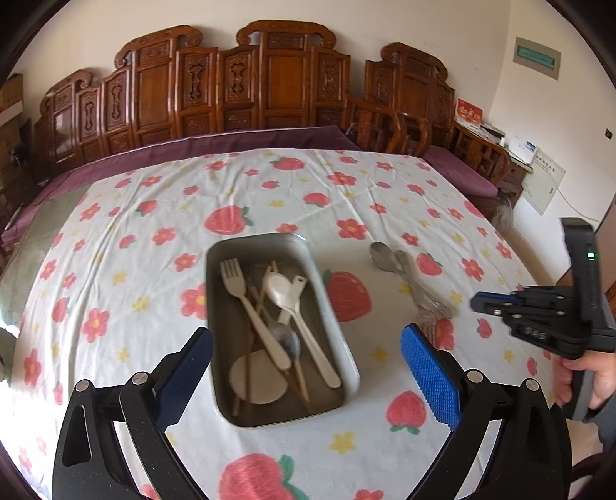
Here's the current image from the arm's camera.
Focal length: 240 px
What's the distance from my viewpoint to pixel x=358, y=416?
19.9 cm
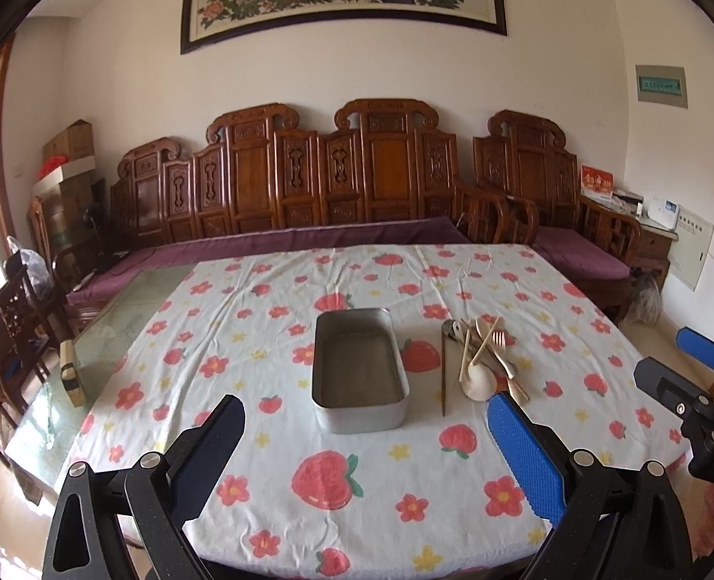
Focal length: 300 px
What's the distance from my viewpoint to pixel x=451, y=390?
40.7 cm
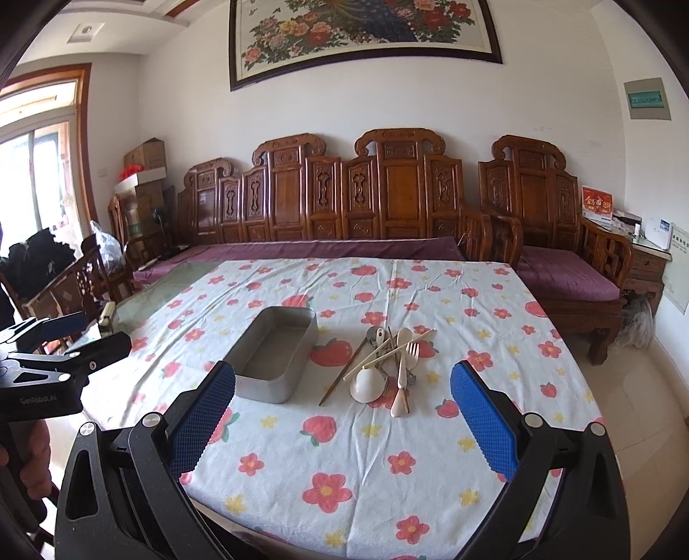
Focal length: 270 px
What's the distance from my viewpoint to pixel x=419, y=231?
141.7 cm
